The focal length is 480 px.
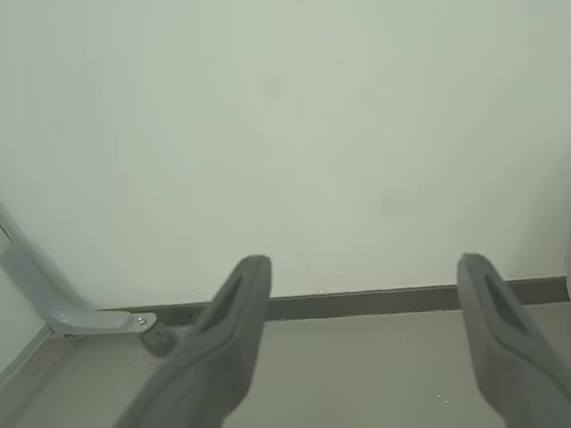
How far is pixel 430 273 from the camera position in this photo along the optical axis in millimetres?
682

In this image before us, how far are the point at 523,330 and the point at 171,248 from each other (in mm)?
760

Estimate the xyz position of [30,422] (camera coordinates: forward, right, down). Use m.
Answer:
(0.815, -0.409, 0.339)

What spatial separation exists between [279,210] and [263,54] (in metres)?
0.217

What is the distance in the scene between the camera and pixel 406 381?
623mm

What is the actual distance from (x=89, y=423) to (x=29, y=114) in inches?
18.34

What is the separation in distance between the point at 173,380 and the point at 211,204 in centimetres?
65.9

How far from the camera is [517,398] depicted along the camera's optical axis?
6.8cm

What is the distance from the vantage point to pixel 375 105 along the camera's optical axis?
0.573 metres

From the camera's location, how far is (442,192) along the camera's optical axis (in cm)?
60.5

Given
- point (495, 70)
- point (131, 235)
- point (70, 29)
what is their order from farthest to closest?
point (131, 235) → point (70, 29) → point (495, 70)

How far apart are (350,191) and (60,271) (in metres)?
0.567

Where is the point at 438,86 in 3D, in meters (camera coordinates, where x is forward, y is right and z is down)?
(0.536, 0.176, -0.149)

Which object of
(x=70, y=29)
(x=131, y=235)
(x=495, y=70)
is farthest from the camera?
(x=131, y=235)

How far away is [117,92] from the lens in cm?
67.6

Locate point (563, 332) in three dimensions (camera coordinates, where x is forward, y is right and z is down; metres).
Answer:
(0.579, 0.381, 0.161)

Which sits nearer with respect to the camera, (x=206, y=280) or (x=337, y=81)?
(x=337, y=81)

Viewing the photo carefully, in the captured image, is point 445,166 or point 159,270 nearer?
point 445,166

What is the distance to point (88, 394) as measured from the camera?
2.726ft

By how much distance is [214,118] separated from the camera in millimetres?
653

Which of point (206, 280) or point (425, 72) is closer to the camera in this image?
point (425, 72)

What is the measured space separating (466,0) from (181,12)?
32.0cm

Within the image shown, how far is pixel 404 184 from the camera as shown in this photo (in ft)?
2.023
